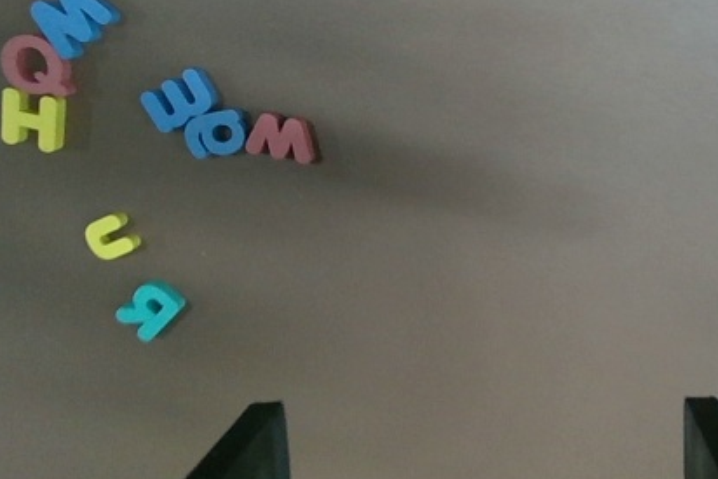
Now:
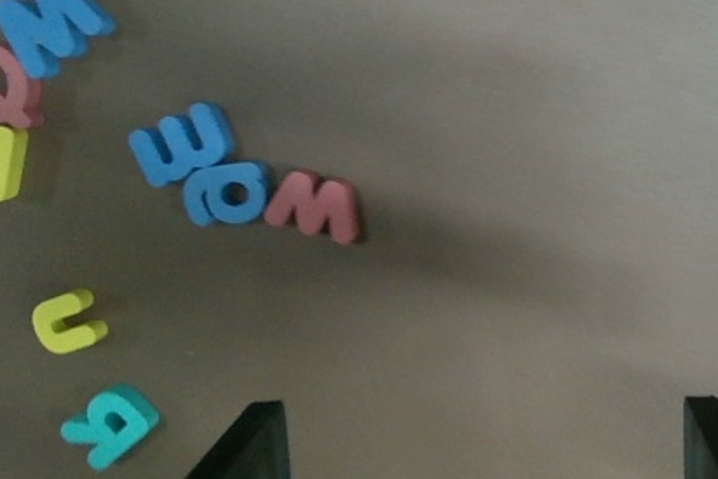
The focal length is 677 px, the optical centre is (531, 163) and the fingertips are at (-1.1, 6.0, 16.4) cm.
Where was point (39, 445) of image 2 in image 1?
[101, 326]
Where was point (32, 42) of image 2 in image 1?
[61, 32]
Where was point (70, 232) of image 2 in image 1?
[105, 171]
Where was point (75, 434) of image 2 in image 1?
[127, 316]
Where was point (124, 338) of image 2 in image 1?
[154, 245]
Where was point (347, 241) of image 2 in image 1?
[307, 162]
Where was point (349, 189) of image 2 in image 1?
[305, 124]
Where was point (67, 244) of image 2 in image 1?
[103, 180]
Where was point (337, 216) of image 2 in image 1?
[298, 145]
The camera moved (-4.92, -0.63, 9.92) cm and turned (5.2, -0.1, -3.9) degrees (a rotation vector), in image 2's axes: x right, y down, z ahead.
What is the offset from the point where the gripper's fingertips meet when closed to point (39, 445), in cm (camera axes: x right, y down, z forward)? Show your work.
Match in image 1: (101, 326)
Lens distortion: small
With the camera's turn undone = (101, 326) rotated by (-5.2, 0.1, 3.9) degrees = (80, 362)
Shift in y = 362 - 445 = -83 px
Pixels from centre = 362 - 163 = 199 px
Depth = (focal length × move down - pixels from centre × move ahead) / shift = (677 × (-0.63) - 199 × 9.92) / (-83) = (-426.51 - 1974.08) / (-83) = -2400.59 / (-83) = 28.9 cm
Right of the camera ≈ -21.3 cm
Down from the camera ≈ 12.2 cm
From the fingertips = (right, down, depth) - fingertips = (-21.3, 12.2, 28.9) - (-1.1, 6.0, 16.4) = (-20.2, 6.2, 12.5) cm
Between the fingers? no
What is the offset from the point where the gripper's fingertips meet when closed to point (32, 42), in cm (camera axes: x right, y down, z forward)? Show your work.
Match in image 1: (61, 32)
Lens distortion: small
With the camera's turn undone = (61, 32) rotated by (-5.2, 0.1, 3.9) degrees = (78, 64)
Shift in x = 78 - 32 = 46 px
Pixels from centre = 78 - 531 = -453 px
Depth = (focal length × move right - pixels from centre × move ahead) / shift = (677 × (-4.92) - (-453) × 9.92) / 46 = (-3330.84 - (-4493.76)) / 46 = 1162.92 / 46 = 25.3 cm
Right of the camera ≈ -19.0 cm
Down from the camera ≈ -4.5 cm
From the fingertips = (right, down, depth) - fingertips = (-19.0, -4.5, 25.3) - (-1.1, 6.0, 16.4) = (-17.9, -10.5, 8.9) cm
Between the fingers? no
